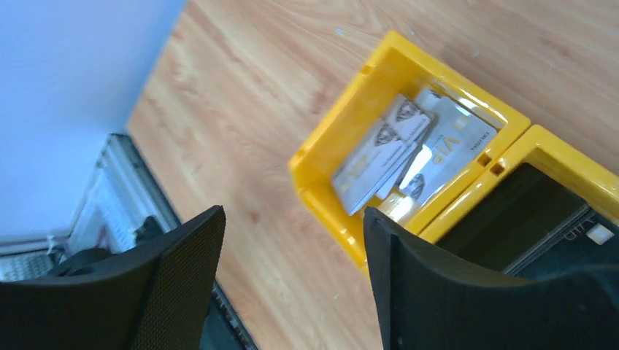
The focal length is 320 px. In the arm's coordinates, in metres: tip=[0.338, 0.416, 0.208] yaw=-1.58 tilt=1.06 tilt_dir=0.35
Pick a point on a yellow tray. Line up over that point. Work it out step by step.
Yellow tray: at (401, 68)
Where the gripper would land: (402, 208)
Gap right in the image ≈ 0.017 m
Gap up in the image ≈ 0.116 m
Image right, in the arm's axes = (cos(yaw), sin(yaw)) = (cos(-1.58), sin(-1.58)) = (-0.009, -1.000)
Image up, in the arm's axes = (-sin(yaw), cos(yaw)) = (1.000, -0.009)
Move = gap right · image right + gap up · image up = 0.017 · (-0.009, -1.000) + 0.116 · (1.000, -0.009) = (0.116, -0.018) m
New position = tip + move = (0.338, 0.416) + (0.116, -0.018) = (0.454, 0.398) m
Distance to move = √(0.116² + (-0.018)²) = 0.117 m
Already lined up (within 0.02 m)? 0.117 ≥ 0.02, so no
